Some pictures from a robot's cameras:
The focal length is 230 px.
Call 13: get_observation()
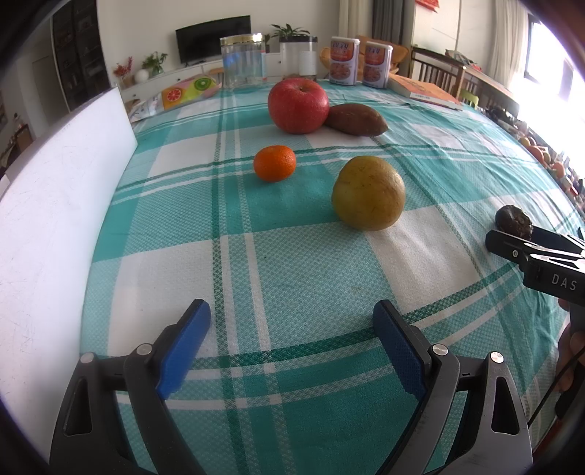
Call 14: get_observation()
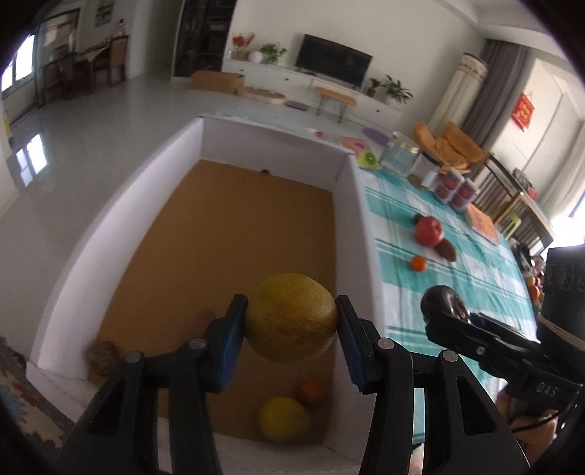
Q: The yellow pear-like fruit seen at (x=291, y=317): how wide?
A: roughly 42 mm
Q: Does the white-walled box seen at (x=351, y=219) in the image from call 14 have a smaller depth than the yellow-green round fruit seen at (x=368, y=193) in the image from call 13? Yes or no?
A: no
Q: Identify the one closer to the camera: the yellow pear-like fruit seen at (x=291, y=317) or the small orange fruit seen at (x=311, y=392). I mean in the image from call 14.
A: the yellow pear-like fruit
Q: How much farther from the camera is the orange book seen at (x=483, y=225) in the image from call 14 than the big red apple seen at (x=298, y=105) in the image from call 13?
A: 410 mm
